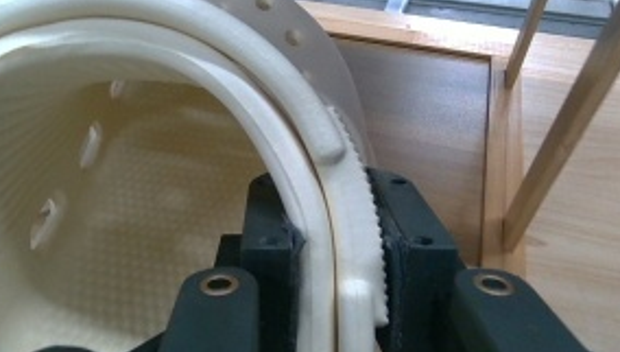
The range from the camera to pixel <156, 119> is 177 mm.
The range from the camera to pixel <468, 57> is 355 mm.
The range from the camera to pixel <29, 318> is 123 mm.
The range from the camera to pixel <241, 182> is 176 mm.
